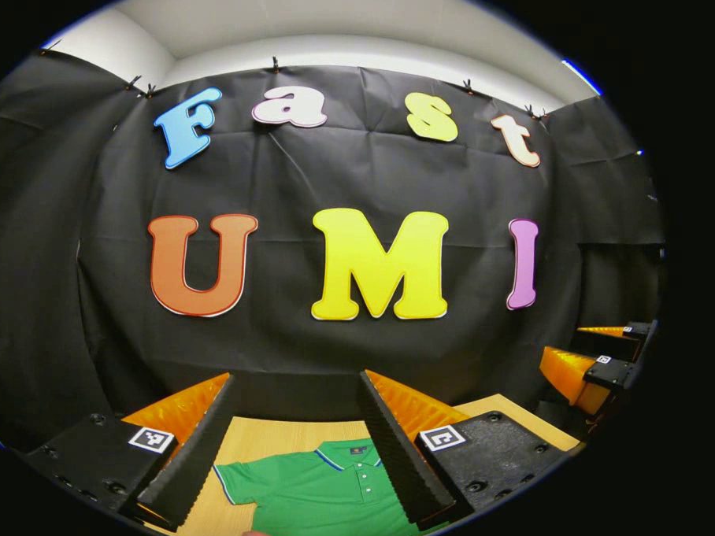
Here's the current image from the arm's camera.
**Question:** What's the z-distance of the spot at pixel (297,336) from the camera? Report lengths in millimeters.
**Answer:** About 570 mm from the camera.

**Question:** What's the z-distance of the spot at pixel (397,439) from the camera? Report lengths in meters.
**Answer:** It's 0.075 m away.

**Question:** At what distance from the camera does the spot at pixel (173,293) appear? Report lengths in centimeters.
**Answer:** It's 51.8 cm away.

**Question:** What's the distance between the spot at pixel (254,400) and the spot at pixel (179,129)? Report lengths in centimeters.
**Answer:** About 97.2 cm, straight-line.

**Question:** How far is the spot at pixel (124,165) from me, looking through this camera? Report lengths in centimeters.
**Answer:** I'd estimate 45.7 cm.

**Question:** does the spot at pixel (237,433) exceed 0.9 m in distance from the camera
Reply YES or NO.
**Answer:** NO

